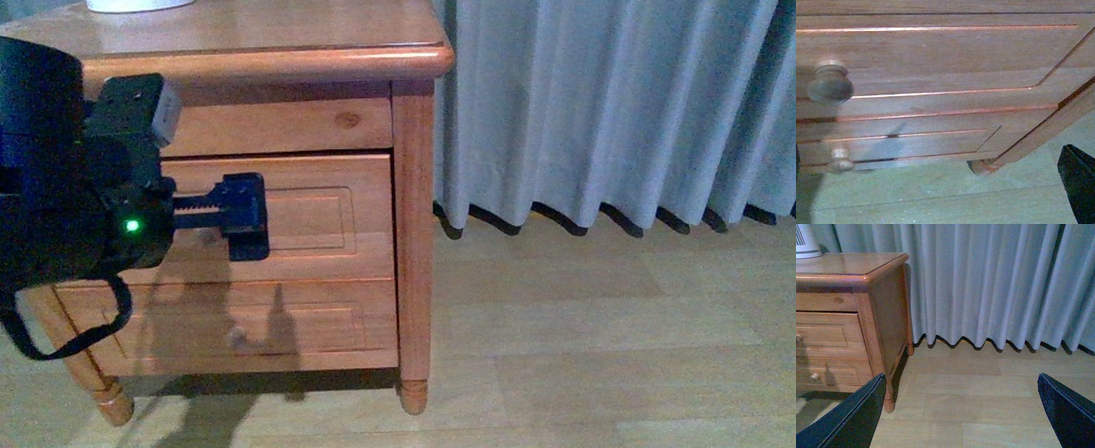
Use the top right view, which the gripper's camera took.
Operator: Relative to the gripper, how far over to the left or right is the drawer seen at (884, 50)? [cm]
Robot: Roughly 1.6cm to the left.
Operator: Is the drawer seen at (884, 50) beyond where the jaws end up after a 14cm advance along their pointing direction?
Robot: No.
